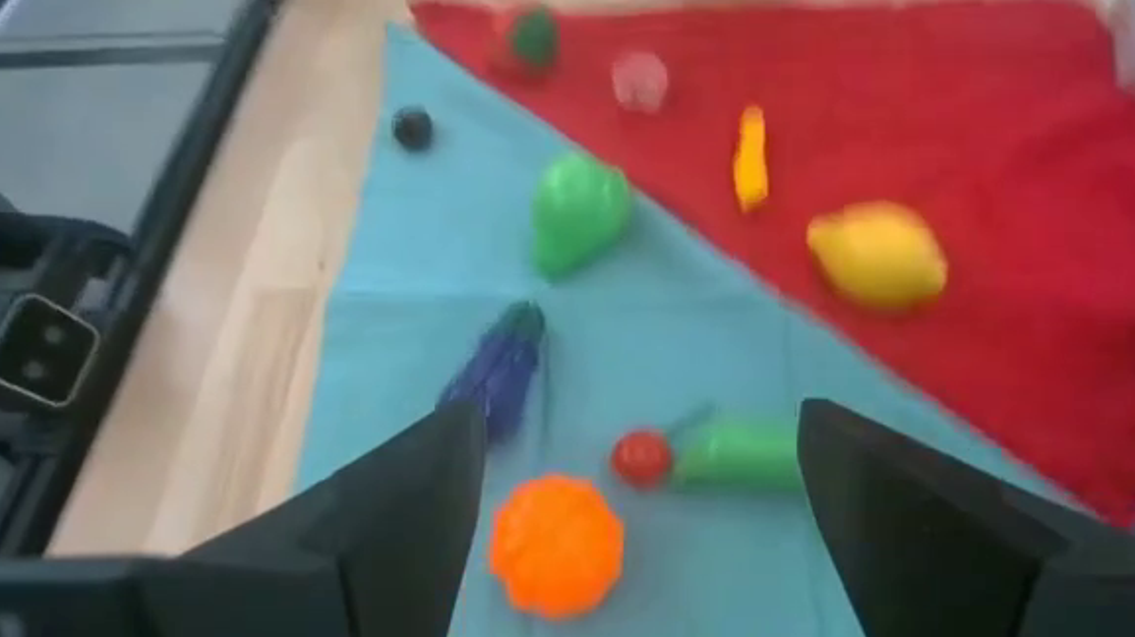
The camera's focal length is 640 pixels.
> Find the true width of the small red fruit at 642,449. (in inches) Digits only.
1.0
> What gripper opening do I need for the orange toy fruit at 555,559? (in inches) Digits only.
1.9
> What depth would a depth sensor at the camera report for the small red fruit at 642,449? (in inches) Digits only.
10.4
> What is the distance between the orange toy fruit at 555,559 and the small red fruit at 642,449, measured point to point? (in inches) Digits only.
2.3
